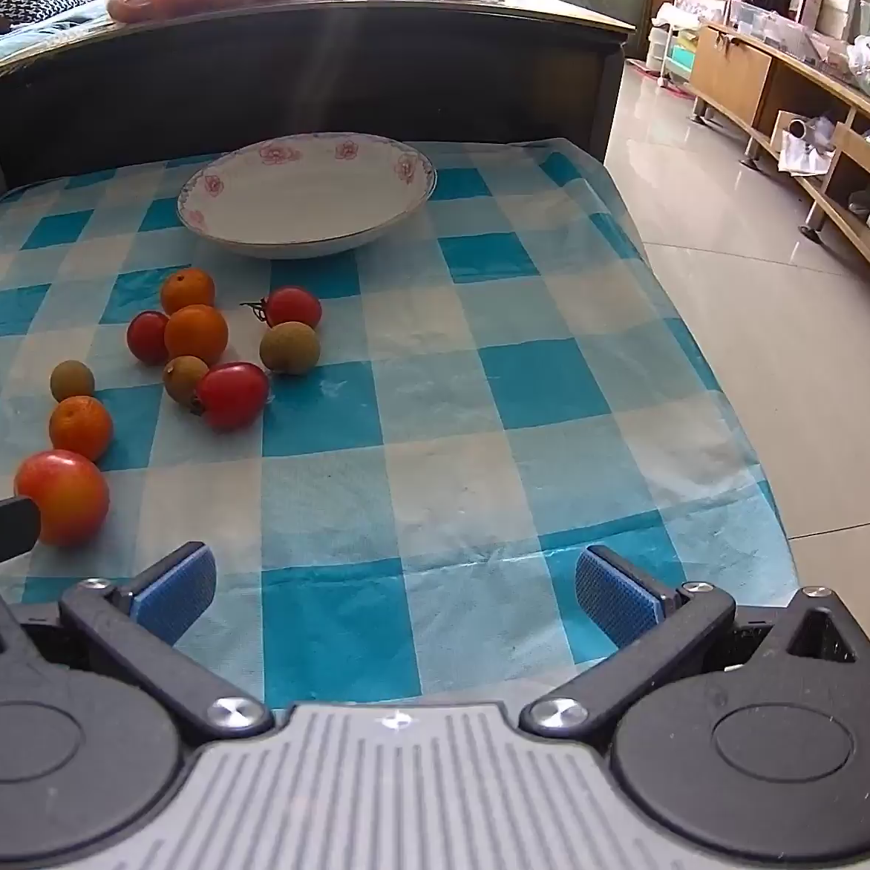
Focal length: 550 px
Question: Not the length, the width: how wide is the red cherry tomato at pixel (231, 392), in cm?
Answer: 3.1 centimetres

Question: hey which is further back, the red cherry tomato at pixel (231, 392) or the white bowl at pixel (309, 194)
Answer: the white bowl

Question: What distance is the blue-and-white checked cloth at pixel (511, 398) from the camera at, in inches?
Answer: 10.0 inches

